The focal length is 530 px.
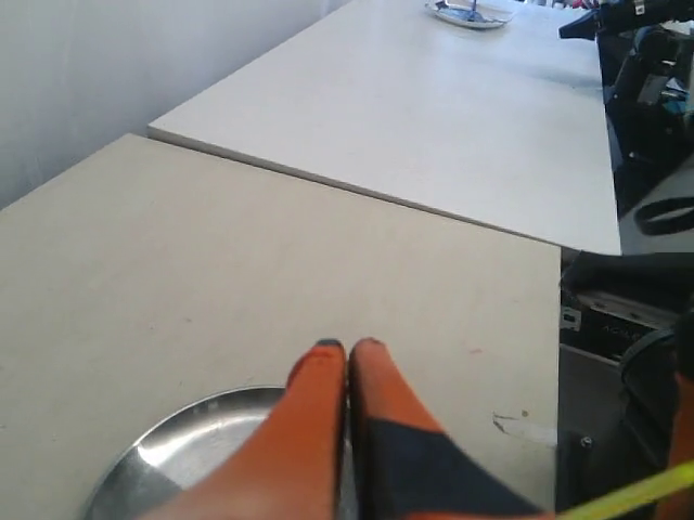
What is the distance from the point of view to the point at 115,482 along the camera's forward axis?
0.409 m

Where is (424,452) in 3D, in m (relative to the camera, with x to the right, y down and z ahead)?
(0.011, 0.030, 0.074)

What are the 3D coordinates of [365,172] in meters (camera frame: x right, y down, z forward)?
(0.032, -0.098, 0.827)

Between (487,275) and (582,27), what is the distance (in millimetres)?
738

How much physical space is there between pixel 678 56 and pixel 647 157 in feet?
0.835

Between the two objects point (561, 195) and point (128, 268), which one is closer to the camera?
point (128, 268)

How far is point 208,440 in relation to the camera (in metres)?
0.452

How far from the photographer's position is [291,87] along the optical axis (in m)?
1.064

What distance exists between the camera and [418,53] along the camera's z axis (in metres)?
1.320

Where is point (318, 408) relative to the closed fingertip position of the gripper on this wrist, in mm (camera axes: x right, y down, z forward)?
(-6, -4, -34)

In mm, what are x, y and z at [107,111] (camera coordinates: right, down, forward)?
(-410, -216, 929)

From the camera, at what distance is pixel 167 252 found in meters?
0.645

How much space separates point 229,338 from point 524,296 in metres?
0.349

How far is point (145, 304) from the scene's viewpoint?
574 mm

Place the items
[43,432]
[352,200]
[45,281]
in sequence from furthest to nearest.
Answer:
[352,200]
[45,281]
[43,432]

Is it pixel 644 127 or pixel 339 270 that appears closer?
pixel 339 270

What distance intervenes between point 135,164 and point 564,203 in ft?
2.132

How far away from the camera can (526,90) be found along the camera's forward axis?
1190 millimetres

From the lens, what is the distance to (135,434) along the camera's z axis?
454 millimetres

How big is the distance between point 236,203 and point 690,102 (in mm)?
1043

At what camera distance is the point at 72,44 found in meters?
0.826

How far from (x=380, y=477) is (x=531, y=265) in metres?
0.667

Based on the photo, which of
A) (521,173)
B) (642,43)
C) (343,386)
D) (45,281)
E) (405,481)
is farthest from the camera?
(642,43)

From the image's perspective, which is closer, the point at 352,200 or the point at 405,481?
the point at 405,481

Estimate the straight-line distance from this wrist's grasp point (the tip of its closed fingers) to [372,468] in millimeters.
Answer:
46

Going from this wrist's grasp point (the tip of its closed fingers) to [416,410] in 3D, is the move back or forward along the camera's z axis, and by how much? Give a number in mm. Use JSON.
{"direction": "back", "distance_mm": 33}

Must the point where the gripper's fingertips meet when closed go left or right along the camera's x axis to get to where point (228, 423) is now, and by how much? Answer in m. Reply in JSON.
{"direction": "left", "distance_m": 0.103}
